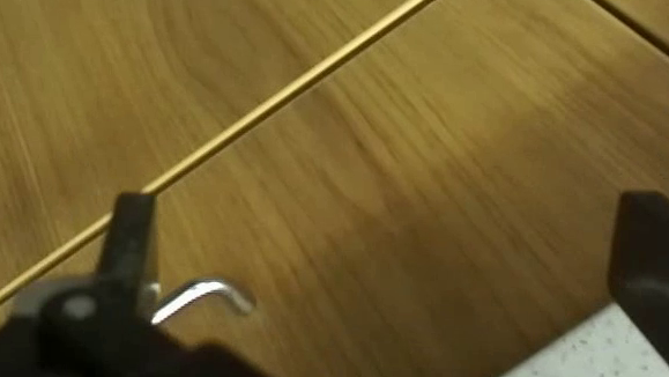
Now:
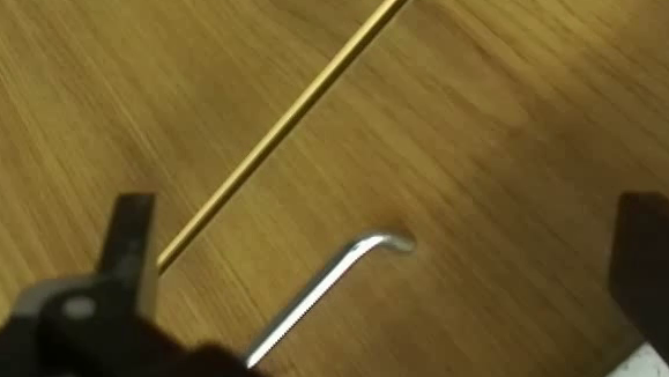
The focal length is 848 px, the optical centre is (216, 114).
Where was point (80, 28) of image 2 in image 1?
[5, 62]
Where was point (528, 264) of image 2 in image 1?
[352, 340]
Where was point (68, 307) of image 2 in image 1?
on the gripper
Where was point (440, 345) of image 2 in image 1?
out of view
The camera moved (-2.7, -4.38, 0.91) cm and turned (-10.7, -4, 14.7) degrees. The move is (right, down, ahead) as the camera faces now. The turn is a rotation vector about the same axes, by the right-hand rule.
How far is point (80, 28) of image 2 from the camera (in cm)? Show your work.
In image 1: (5, 62)
Lens distortion: small
With the camera's turn undone = (5, 62) rotated by (10.7, 4, -14.7) degrees = (36, -48)
Parallax in y = -48 − 28 = -76 px
Pixels from centre = -48 − 114 = -162 px
Depth = (focal length × move down − pixels from centre × move ahead) ÷ parallax = (848 × (-4.38) − (-162) × 0.91) ÷ (-76) = (-3714.24 − (-147.42)) ÷ (-76) = -3566.82 ÷ (-76) = 46.9 cm
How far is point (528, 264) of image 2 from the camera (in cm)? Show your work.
In image 1: (352, 340)
Lens distortion: small
With the camera's turn undone = (352, 340) rotated by (10.7, 4, -14.7) degrees = (441, 132)
Parallax in y = 132 − 264 = -132 px
Pixels from centre = 132 − 114 = 18 px
Depth = (focal length × move down − pixels from centre × move ahead) ÷ parallax = (848 × (-4.38) − 18 × 0.91) ÷ (-132) = (-3714.24 − 16.38) ÷ (-132) = -3730.62 ÷ (-132) = 28.3 cm
